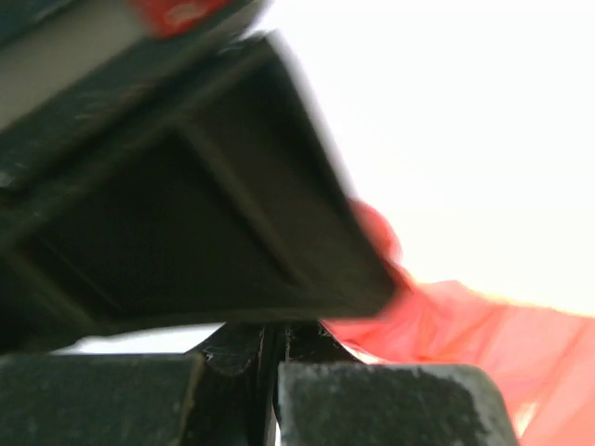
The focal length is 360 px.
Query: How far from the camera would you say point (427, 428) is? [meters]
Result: 0.03 meters
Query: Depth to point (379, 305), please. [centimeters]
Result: 10 centimeters
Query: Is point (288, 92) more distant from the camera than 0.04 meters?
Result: Yep
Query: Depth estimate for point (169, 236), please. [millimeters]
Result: 74 millimeters
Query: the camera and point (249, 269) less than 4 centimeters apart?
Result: Nope
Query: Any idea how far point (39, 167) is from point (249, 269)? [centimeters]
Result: 4 centimeters
